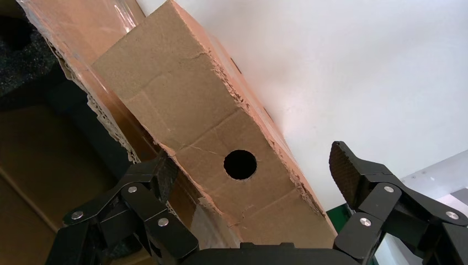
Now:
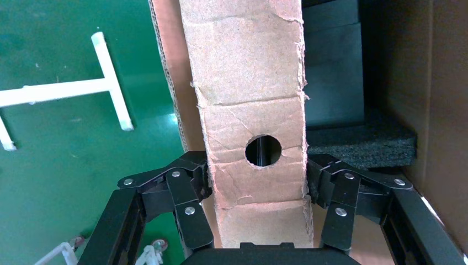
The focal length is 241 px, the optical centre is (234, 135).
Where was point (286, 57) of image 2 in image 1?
moved
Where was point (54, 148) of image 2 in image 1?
out of view
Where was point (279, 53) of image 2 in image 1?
moved
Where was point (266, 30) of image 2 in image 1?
moved
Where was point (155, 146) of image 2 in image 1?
hidden
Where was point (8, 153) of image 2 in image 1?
out of view
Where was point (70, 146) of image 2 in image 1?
out of view
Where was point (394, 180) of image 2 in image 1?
on the gripper
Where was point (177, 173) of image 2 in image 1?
on the gripper
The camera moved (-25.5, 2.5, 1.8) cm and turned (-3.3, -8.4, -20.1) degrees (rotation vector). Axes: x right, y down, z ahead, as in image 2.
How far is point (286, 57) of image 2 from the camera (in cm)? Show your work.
In image 1: it moved, so can't triangulate
Depth by eye ≈ 11.3 cm
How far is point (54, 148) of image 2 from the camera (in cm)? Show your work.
In image 1: out of view, so can't triangulate
Depth by eye ≈ 158.2 cm
